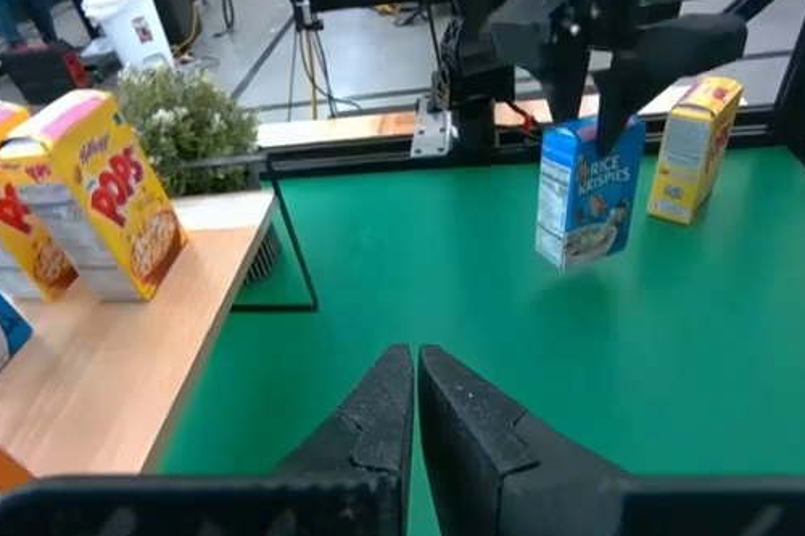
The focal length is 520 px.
Question: The blue cereal box @ (590,181) is the destination. Which way should the orange box @ (92,190) be pushed: left or right?
Answer: right

Question: Is the orange box @ (92,190) thinner than 0.2 metres in width? Reply YES or NO.
Answer: YES

Question: So the gripper opens to 0.05 metres. Is the blue cereal box @ (590,181) too wide for it? Reply YES or NO.
Answer: YES

